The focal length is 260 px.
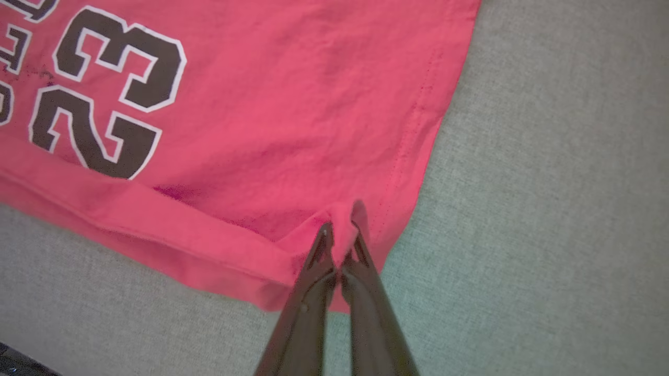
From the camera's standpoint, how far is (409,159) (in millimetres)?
135

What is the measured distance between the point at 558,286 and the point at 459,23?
6.25 inches

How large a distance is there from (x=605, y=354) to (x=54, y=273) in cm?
33.3

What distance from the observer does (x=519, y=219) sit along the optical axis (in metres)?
0.142

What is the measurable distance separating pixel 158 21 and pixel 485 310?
0.241 metres

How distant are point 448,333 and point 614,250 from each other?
0.110 meters

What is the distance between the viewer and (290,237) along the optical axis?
5.20 inches

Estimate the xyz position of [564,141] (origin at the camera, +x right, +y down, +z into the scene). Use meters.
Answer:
(0.132, -0.039, 0.143)

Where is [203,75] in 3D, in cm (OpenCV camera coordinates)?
(-7.0, -7.1, 13.4)

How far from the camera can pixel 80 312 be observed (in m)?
0.149

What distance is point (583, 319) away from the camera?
0.468ft

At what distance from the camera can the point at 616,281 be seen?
0.143 metres

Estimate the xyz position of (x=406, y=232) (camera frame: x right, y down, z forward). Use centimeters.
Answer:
(3.9, 1.3, 14.1)

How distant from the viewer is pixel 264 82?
13.4cm

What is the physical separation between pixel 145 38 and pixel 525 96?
213 mm

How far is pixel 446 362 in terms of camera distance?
0.474 feet

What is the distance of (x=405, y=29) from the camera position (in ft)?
0.452

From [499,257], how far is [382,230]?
7.0 centimetres
